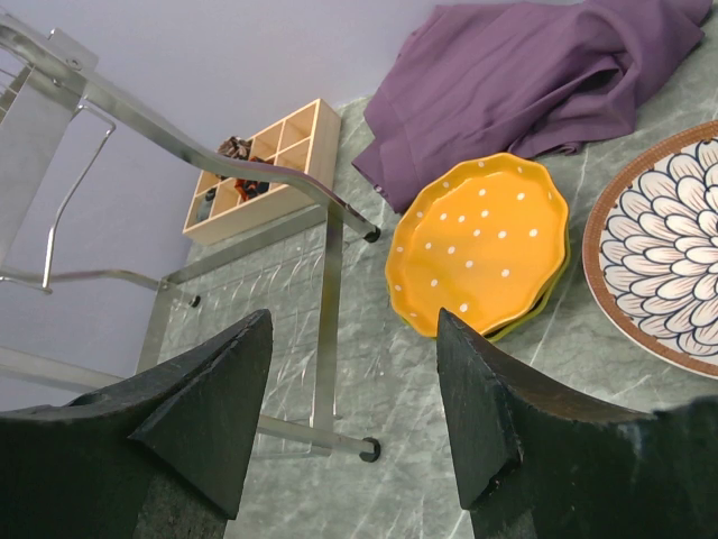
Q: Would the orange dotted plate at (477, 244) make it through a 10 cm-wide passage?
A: no
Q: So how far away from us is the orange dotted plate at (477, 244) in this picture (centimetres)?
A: 43.6 cm
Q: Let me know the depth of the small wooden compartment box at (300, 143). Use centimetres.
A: 67.6 cm
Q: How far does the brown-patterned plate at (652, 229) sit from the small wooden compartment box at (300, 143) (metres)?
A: 0.492 m
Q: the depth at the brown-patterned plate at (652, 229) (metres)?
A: 0.350 m
